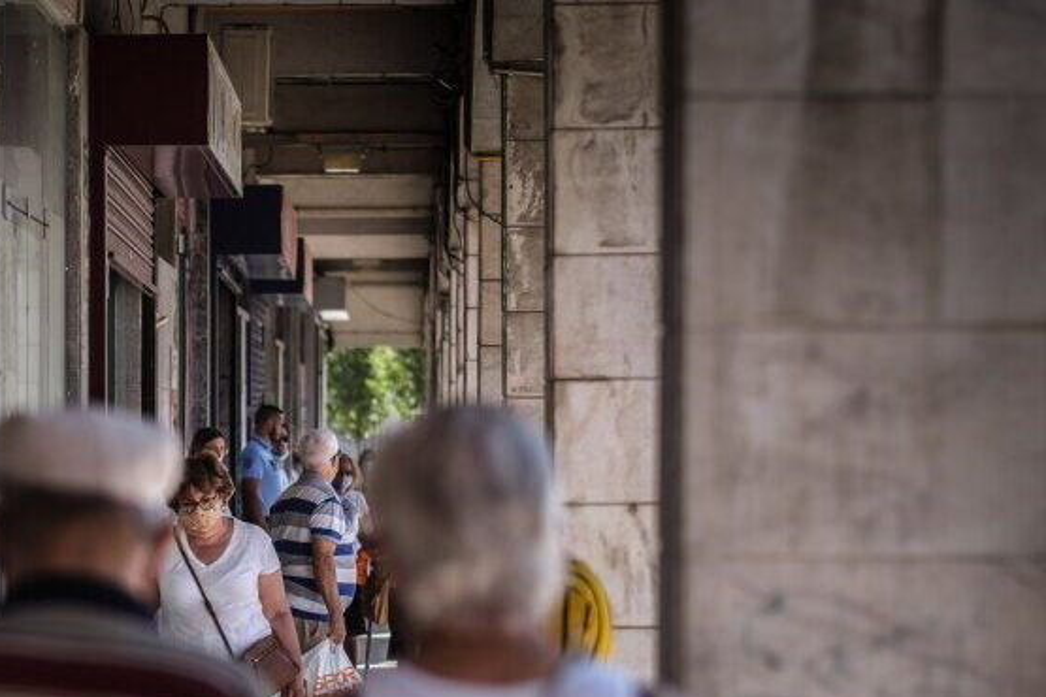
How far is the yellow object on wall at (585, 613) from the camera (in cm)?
1468.0
